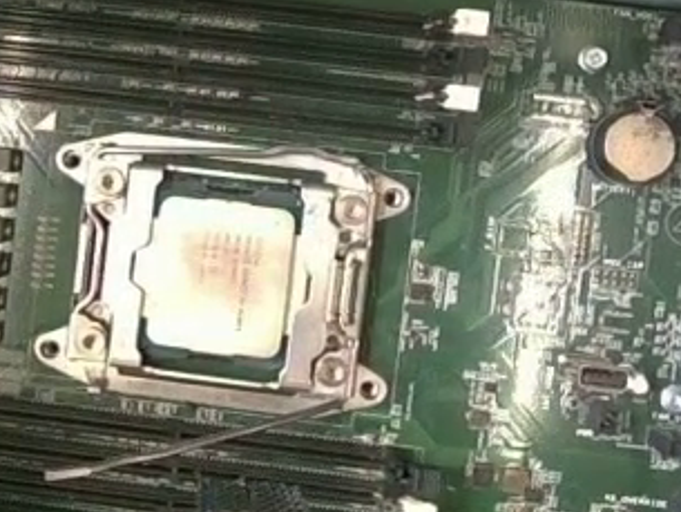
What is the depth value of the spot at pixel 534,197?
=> 0.271m
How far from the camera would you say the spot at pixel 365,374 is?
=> 0.268m
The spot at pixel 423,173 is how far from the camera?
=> 0.266m
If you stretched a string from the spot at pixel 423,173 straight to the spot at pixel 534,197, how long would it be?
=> 0.033m
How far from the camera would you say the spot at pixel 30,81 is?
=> 0.246m
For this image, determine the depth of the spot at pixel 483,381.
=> 0.274m
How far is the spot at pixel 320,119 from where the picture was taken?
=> 0.259m
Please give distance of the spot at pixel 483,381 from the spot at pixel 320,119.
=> 0.091m
